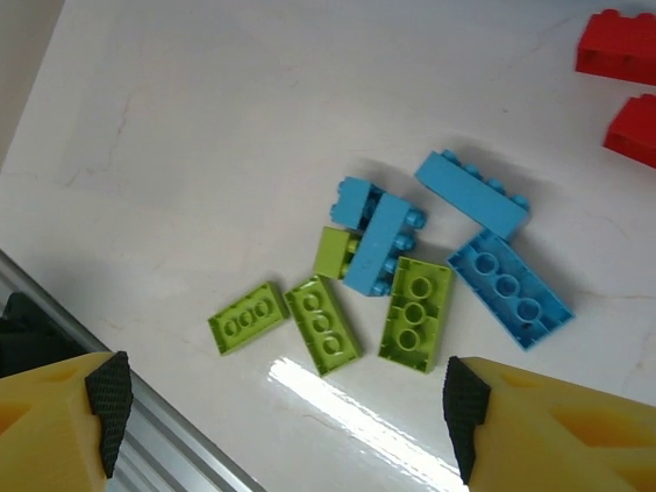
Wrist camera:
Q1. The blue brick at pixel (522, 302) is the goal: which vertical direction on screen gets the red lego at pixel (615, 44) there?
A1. Down.

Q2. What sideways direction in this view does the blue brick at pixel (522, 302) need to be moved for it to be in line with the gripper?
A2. Left.

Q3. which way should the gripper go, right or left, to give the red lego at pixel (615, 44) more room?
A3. Left.

